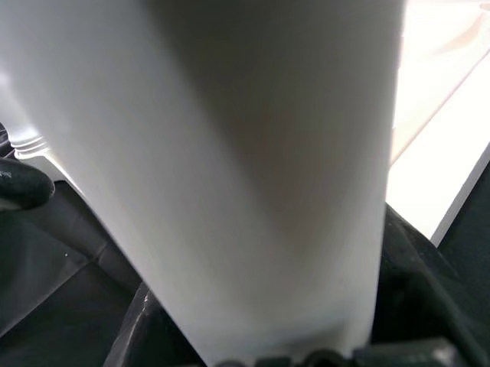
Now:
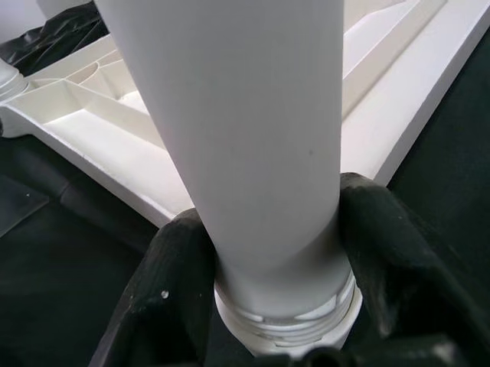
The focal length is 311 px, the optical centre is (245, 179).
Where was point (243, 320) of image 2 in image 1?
out of view
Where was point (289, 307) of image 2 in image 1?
out of view
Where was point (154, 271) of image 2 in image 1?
on the gripper
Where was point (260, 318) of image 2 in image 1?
out of view
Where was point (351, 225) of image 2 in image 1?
on the gripper
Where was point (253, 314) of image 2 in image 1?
out of view
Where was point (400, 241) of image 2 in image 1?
on the gripper
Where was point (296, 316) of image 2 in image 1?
out of view
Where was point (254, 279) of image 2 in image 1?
out of view
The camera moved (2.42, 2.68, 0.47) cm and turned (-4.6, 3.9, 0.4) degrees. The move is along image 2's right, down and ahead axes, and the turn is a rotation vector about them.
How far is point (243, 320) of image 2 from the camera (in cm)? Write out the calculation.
Match in image 1: out of view, so can't triangulate
Estimated depth ≈ 9.0 cm
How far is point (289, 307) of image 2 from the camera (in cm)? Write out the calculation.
Match in image 1: out of view, so can't triangulate
Estimated depth ≈ 8.1 cm
